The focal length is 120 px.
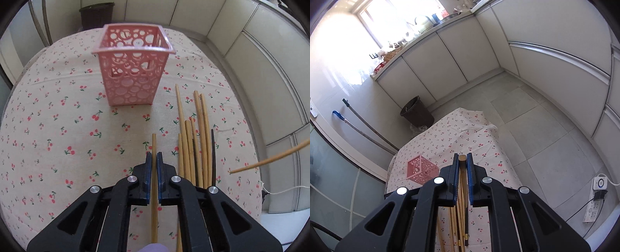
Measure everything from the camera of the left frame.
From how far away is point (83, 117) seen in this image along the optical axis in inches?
6.14

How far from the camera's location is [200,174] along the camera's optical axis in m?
0.153

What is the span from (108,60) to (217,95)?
226mm

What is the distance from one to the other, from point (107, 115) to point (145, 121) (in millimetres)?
57

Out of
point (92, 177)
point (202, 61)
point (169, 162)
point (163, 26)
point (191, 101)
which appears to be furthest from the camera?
point (163, 26)

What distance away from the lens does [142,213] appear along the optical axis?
12.1 cm

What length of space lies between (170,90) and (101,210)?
7.86 inches

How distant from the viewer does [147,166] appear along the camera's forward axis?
91 millimetres

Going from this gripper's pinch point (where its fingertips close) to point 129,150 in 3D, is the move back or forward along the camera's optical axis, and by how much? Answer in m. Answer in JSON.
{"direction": "forward", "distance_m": 0.022}

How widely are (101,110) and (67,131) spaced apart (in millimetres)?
63

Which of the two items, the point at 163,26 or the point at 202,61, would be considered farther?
the point at 163,26

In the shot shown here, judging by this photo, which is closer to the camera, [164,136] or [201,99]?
[164,136]

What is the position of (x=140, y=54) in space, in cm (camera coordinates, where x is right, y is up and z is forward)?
(-1.4, 7.0, 10.1)

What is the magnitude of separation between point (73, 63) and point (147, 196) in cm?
28.1

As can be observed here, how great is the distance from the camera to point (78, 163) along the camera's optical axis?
0.423 ft

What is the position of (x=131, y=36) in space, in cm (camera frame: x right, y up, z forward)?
(-3.3, 12.5, 12.9)

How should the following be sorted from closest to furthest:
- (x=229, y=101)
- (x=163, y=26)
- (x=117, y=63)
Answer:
(x=117, y=63) < (x=229, y=101) < (x=163, y=26)

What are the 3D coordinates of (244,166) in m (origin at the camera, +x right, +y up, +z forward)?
(0.175, -0.078, 0.176)

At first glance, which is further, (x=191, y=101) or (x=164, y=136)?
(x=191, y=101)

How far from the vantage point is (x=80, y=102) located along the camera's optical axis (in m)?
0.163

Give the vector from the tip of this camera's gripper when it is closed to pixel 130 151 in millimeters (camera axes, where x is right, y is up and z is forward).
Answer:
(-31, 3, 21)

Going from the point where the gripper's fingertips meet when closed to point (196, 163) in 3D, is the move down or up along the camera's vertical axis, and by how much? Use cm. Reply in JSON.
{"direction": "down", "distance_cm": 1.9}

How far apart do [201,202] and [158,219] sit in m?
0.100

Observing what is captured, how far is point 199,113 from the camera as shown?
195 millimetres

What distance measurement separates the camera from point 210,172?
0.513 feet

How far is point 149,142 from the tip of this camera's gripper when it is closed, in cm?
3.5

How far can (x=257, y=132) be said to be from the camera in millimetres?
534
